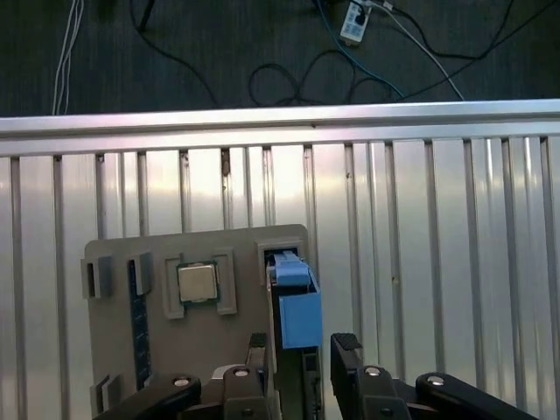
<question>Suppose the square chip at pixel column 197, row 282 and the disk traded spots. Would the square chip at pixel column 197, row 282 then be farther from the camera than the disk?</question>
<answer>no</answer>
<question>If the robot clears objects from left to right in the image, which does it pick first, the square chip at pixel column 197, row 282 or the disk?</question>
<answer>the square chip</answer>
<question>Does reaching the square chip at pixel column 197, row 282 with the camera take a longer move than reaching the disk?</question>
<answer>yes</answer>
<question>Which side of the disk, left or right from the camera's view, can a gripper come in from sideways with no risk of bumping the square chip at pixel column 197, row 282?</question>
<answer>right</answer>
